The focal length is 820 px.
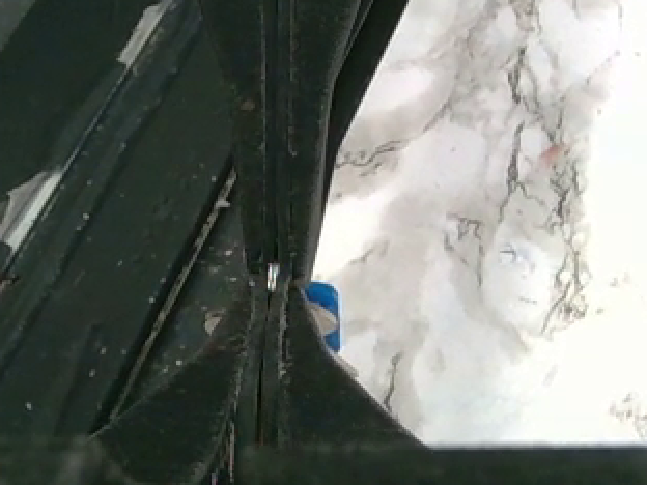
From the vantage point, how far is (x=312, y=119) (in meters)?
0.133

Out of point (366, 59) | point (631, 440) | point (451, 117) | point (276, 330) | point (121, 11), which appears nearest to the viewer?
point (276, 330)

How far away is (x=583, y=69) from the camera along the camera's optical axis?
34.4 cm

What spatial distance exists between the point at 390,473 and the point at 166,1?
366 mm

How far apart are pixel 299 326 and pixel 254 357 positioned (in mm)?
16

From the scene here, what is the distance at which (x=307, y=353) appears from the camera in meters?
0.112

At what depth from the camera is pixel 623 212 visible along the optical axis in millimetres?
312

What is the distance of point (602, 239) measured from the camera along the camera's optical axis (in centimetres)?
30.7

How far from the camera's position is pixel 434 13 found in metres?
0.363

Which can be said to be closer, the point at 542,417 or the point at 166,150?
the point at 542,417

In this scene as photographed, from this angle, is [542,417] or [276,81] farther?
[542,417]

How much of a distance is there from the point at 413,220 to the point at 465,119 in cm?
5.3

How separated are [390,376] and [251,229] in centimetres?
15.6

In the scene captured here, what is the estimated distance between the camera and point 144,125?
1.122 feet

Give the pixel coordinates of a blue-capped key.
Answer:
(324, 316)

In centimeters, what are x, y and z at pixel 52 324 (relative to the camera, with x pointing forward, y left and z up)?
(30.4, 10.1, -3.0)

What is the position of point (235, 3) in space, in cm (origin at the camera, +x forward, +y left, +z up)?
(12.2, 1.3, 3.7)

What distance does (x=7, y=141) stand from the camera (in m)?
0.340
